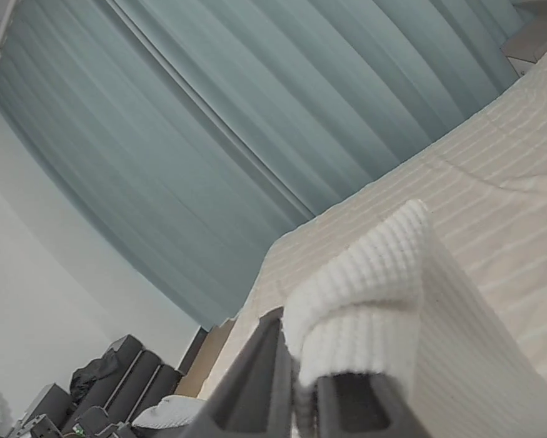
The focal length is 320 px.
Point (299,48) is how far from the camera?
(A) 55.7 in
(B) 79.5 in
(A)
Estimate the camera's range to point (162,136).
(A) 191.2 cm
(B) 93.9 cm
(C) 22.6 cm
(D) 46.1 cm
(A)
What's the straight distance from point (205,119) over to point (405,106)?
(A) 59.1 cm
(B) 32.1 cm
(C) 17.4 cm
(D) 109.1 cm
(D)
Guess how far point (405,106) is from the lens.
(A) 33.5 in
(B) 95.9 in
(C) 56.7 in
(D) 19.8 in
(C)
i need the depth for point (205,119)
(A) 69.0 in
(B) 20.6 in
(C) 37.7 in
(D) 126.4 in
(A)
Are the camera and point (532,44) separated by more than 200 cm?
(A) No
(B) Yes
(A)
